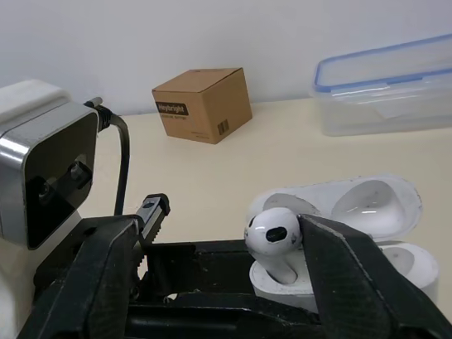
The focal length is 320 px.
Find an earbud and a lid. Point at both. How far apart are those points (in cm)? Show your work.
Earbud: pixel (271, 234), depth: about 9.2 cm
Lid: pixel (194, 80), depth: about 54.4 cm
Difference in the image plane: about 20.6 cm
Depth difference = 54.4 - 9.2 = 45.2 cm
Straight-line distance = sqrt(difference in the image plane^2 + depth difference^2) = sqrt(20.6^2 + 45.2^2) = 49.7 cm
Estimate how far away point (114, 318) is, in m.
0.074
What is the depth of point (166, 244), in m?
0.135
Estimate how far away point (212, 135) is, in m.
0.530
